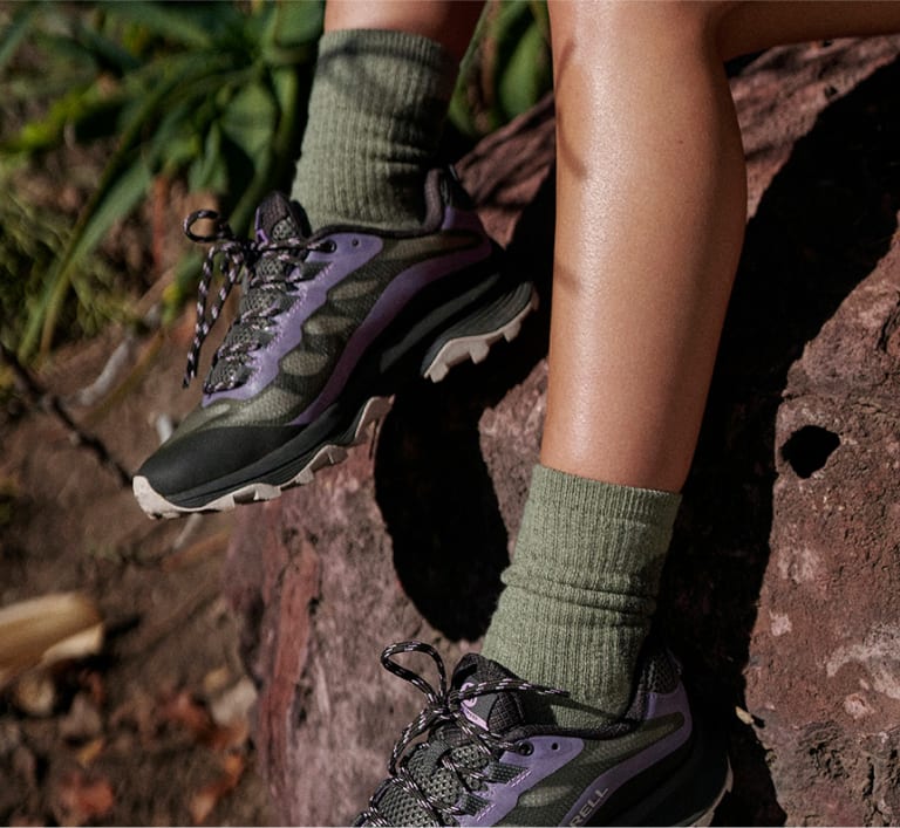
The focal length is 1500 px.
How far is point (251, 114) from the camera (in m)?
1.190
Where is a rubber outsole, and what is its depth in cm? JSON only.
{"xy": [361, 422], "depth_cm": 85.5}
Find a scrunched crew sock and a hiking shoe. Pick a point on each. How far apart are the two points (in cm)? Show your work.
Scrunched crew sock: at (583, 589), depth: about 77.1 cm
Hiking shoe: at (324, 342), depth: about 83.8 cm
Offset across the image: about 19.1 cm
Depth offset = 83.8 - 77.1 = 6.7 cm
Total distance = sqrt(offset across the image^2 + depth offset^2) = sqrt(19.1^2 + 6.7^2) = 20.2 cm
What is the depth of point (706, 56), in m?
0.755
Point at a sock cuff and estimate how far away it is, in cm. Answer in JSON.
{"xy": [373, 128], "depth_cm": 85.3}
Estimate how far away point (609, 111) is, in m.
0.748
